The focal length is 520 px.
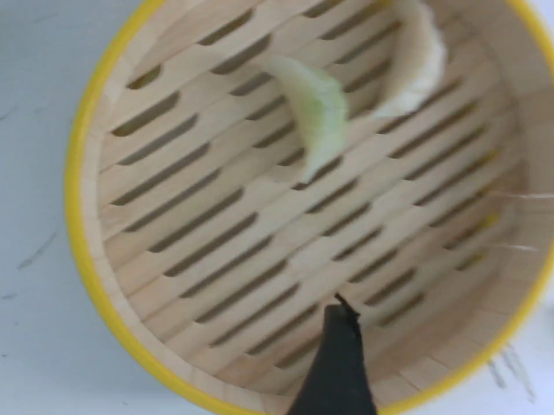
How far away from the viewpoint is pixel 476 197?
0.263m

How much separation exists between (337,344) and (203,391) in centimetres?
13.7

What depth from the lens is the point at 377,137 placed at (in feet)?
0.827

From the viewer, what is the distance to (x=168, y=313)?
243mm

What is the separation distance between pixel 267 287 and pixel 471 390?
0.139 metres

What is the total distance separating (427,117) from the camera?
0.255m

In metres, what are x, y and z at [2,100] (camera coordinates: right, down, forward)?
(-0.134, -0.052, 0.258)

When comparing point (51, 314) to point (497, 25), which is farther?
point (51, 314)

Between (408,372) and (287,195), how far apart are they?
0.105m

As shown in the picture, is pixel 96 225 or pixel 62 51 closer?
pixel 96 225

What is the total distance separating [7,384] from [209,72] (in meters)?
0.182

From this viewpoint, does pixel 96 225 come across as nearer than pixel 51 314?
Yes

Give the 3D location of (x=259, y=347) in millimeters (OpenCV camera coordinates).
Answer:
(-9, 68, 253)

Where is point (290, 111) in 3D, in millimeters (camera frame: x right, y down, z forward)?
(6, -45, 247)

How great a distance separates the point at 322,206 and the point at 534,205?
104 mm

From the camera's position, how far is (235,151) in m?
0.244

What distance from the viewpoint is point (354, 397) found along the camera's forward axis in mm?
77

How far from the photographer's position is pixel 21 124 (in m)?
0.259

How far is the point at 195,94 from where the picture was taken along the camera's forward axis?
24.2cm

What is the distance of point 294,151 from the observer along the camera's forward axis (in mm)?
249

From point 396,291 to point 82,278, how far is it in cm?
14.8
